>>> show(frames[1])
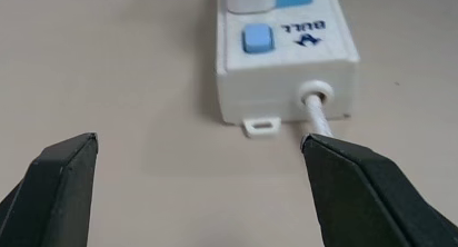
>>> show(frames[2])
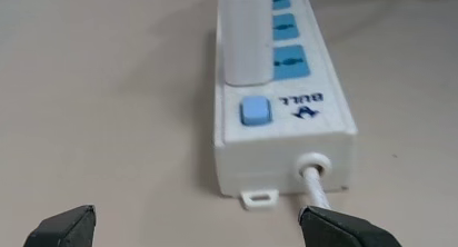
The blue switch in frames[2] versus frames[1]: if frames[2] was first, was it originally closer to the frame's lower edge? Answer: yes
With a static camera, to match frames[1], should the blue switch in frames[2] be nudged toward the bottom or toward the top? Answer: toward the top
